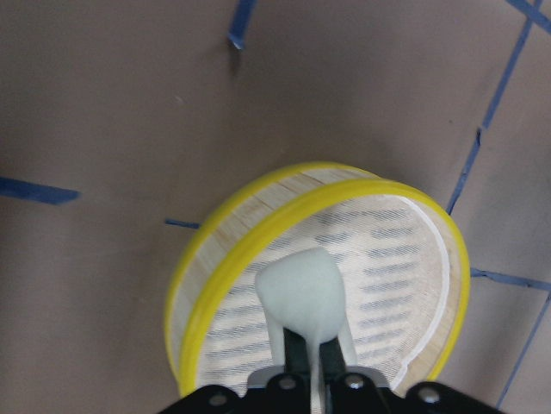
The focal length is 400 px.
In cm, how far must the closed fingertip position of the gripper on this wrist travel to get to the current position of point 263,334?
11.4

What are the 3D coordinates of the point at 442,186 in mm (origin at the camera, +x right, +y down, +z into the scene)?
(145, -19, 352)

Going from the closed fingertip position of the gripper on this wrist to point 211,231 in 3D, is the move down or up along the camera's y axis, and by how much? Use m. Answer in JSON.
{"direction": "up", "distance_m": 0.043}

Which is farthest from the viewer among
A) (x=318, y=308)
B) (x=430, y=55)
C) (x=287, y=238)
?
(x=430, y=55)

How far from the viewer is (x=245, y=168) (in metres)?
0.268

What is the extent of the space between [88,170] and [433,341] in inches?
11.10

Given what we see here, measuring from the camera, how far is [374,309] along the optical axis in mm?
315

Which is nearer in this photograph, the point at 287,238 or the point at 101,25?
the point at 101,25

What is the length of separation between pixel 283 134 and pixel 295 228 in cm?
6.4

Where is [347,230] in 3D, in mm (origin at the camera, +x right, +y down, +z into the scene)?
(49, 16, 282)

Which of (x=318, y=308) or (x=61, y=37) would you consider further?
(x=61, y=37)

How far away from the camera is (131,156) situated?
0.772ft

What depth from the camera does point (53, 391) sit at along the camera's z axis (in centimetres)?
25.6

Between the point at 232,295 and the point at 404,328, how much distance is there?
0.521 ft

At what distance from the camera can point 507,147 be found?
1.226 ft

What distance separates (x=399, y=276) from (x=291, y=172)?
12.6 cm

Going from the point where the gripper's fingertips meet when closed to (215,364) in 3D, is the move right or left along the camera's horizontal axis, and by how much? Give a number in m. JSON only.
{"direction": "left", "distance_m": 0.053}

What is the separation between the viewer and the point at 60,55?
0.678ft

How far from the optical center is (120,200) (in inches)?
9.43

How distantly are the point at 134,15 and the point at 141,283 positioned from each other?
160 millimetres

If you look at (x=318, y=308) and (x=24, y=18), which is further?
(x=24, y=18)

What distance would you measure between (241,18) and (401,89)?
13.4 centimetres

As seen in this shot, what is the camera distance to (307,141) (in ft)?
0.925

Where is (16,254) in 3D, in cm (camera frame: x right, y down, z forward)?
(-14.7, 2.6, 22.4)

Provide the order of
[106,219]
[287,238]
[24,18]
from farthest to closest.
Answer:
1. [287,238]
2. [106,219]
3. [24,18]

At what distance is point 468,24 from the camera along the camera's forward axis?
0.313 metres

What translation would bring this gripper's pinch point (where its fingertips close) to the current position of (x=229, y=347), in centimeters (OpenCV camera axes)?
(-4.4, 3.3, 10.0)
